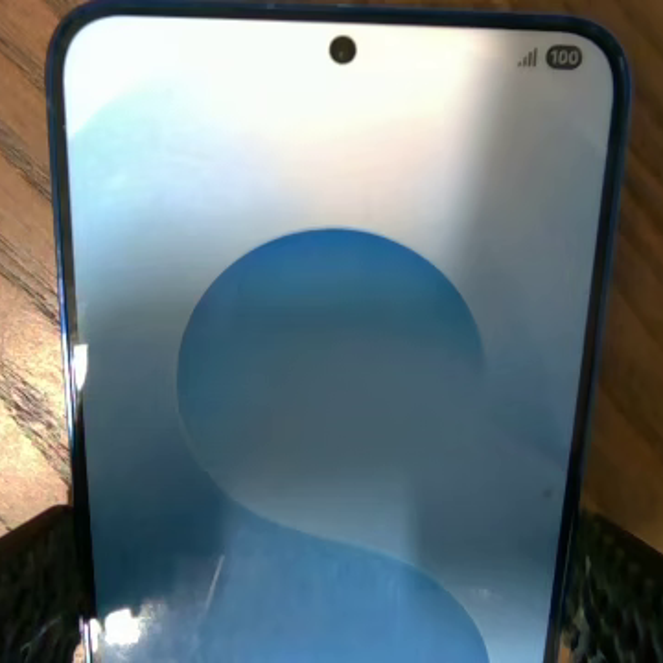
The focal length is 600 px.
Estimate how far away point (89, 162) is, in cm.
7.9
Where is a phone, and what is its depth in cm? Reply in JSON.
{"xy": [336, 166], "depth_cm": 7.9}
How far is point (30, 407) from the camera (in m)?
0.092
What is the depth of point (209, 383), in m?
0.085
